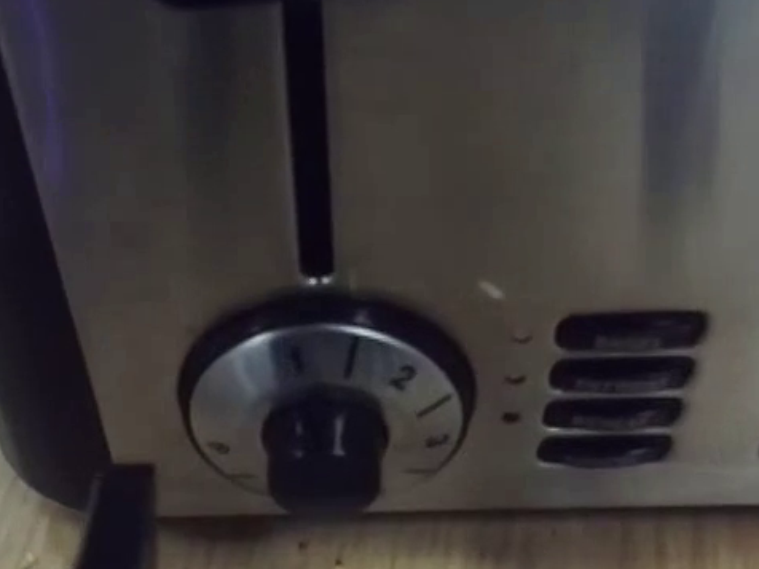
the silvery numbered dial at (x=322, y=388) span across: 0.048 m
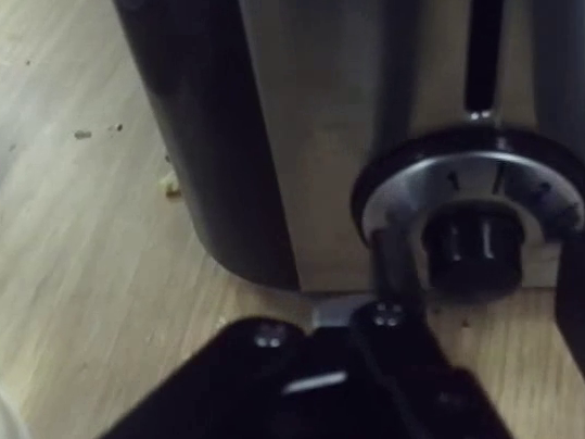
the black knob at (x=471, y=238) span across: 0.019 m
